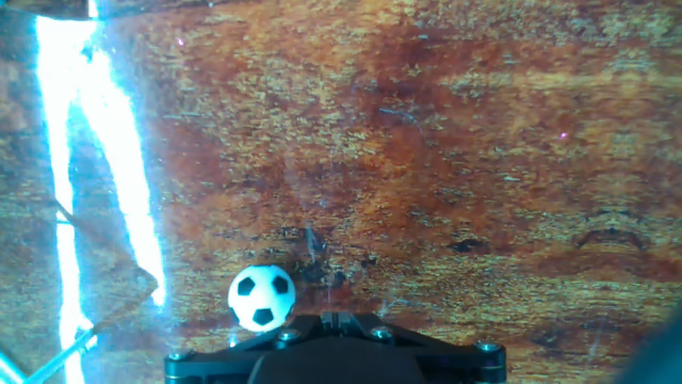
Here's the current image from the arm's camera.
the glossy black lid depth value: Not in frame.
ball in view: True.
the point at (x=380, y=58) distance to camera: 0.25 m.
